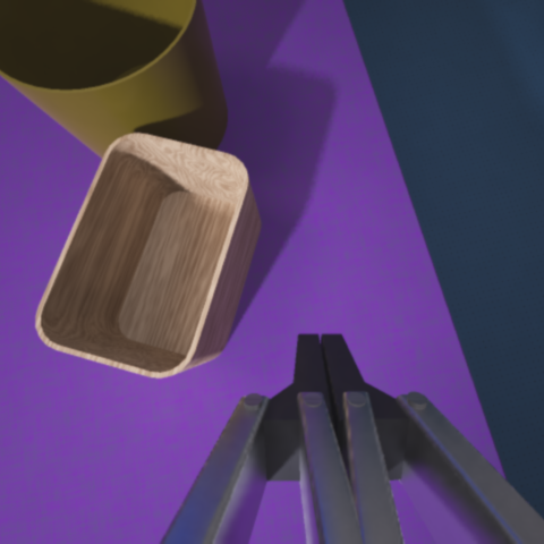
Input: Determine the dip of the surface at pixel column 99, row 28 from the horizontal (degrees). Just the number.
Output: 87
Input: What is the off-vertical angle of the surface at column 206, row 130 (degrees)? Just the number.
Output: 3
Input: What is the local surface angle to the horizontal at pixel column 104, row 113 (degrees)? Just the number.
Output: 88
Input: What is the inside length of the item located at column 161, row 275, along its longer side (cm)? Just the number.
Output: 12.9
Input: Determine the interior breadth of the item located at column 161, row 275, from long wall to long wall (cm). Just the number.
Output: 8.6
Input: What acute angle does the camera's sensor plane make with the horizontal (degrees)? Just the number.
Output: 12
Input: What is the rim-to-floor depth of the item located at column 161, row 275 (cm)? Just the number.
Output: 7.1
